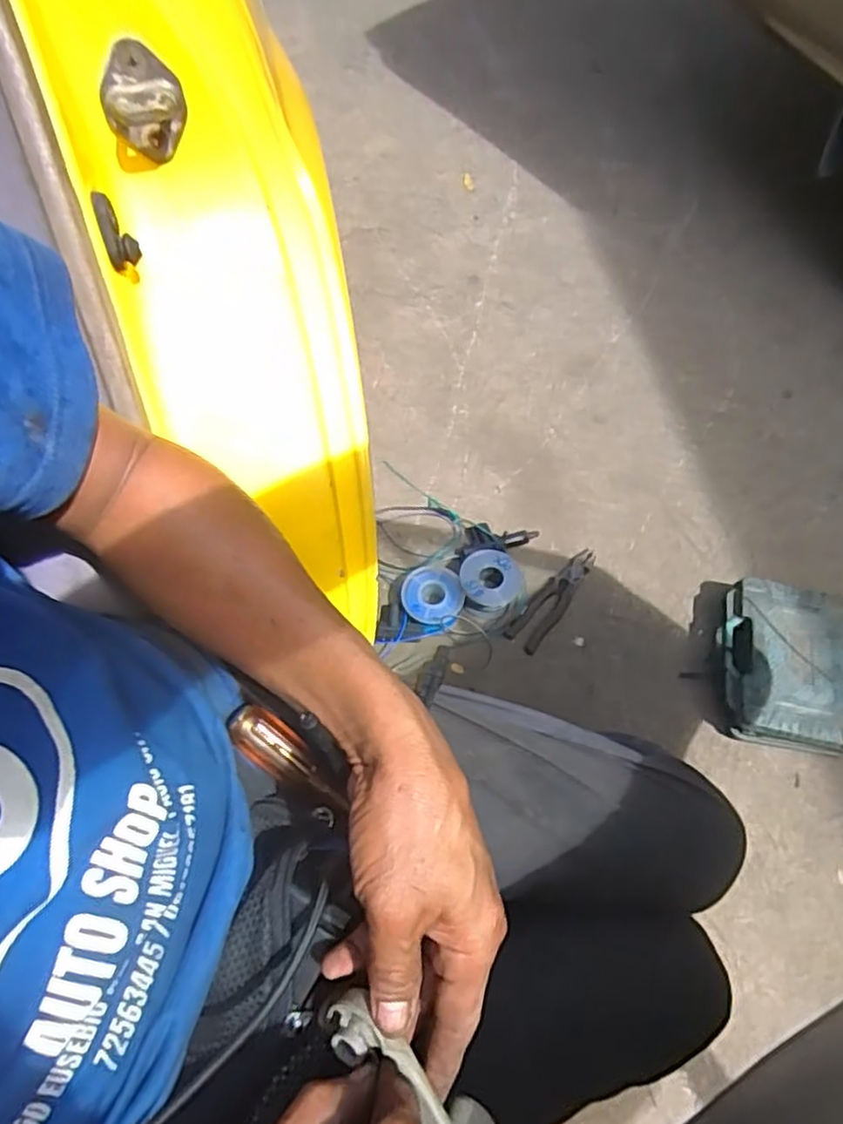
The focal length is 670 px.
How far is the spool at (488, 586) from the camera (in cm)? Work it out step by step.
Opposite edges: (459, 579), (525, 579)
Actual size across the view ≈ 11.0 cm
Size in pixels = 525 − 459 = 66 px
Distance from the camera = focal length × actual size / size in pixels = 670 × 11.0 / 66 = 111.7 cm
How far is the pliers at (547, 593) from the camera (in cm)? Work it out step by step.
Opposite edges: (594, 555), (523, 646)
Actual size across the view ≈ 19.4 cm
Size in pixels = √((594 − 523)² + (646 − 555)²) = 115 px
Distance from the camera = focal length × actual size / size in pixels = 670 × 19.4 / 115 = 113.0 cm
